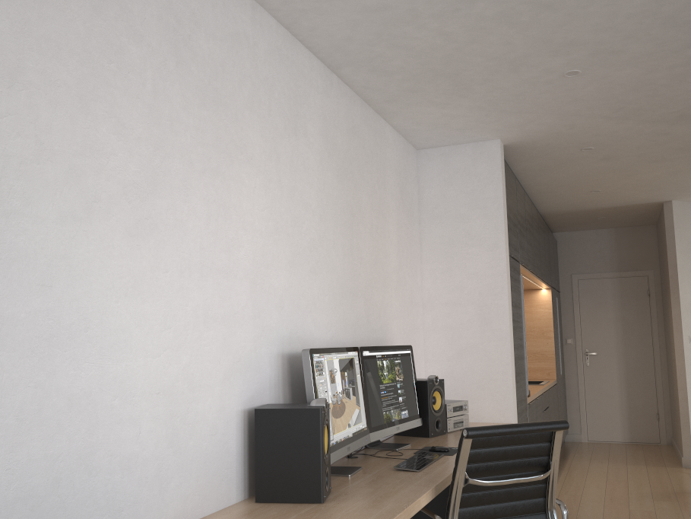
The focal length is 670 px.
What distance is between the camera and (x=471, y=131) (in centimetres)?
455

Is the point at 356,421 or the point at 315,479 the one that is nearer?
the point at 315,479

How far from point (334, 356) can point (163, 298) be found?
1.06 metres

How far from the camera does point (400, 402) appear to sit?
3.67 m

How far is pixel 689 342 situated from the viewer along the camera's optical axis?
687cm

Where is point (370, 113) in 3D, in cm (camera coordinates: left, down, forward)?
(-15, -87, 403)

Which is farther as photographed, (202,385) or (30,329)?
(202,385)

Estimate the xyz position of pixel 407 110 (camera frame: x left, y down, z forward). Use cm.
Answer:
(-38, -90, 412)

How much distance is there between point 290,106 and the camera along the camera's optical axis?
300 cm

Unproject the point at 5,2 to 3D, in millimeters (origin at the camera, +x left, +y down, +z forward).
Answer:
(803, -606, 1589)

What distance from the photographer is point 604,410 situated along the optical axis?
27.9 ft

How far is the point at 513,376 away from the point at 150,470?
3.16 metres

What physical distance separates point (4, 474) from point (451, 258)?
365 cm

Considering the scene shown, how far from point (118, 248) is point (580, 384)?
7.84 meters

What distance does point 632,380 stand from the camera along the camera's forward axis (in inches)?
332

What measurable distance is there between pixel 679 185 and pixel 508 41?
12.9ft

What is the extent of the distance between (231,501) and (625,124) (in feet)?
11.7

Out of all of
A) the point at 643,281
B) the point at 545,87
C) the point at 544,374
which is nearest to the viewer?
the point at 545,87

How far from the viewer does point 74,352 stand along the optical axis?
171cm

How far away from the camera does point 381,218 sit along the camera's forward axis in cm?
410

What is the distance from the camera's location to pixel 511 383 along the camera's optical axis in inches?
179

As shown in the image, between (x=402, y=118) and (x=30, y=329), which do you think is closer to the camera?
(x=30, y=329)

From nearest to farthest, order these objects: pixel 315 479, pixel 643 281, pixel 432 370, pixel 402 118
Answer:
pixel 315 479 → pixel 402 118 → pixel 432 370 → pixel 643 281
